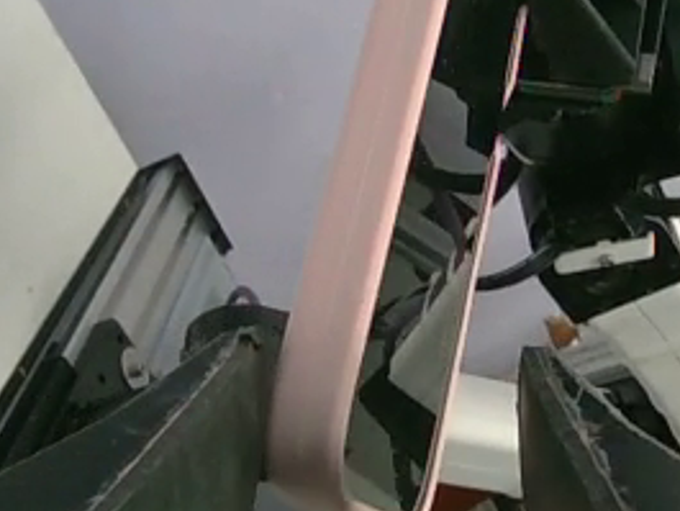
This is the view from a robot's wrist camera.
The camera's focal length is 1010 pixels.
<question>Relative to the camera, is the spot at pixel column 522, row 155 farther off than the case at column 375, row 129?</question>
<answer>yes</answer>
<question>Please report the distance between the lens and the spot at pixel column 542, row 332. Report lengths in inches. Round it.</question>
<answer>approximately 36in</answer>
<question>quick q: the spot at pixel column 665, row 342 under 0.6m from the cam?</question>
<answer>yes</answer>
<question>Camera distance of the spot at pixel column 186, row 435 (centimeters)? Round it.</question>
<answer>approximately 11cm</answer>
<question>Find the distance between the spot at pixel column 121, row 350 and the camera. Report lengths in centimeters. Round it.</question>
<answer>approximately 63cm</answer>
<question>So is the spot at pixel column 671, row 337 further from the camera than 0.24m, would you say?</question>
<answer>yes</answer>
